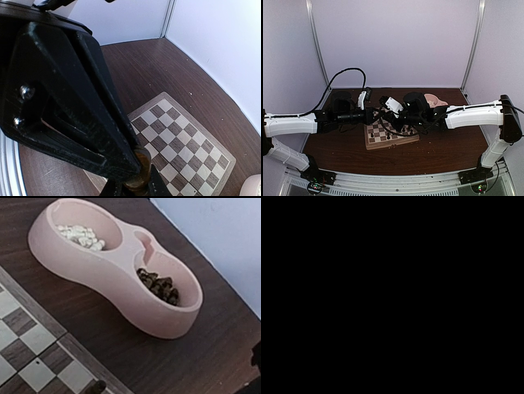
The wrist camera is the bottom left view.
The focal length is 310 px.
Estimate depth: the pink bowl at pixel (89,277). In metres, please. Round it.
~0.44 m
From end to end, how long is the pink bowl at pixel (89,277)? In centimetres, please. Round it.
~29 cm
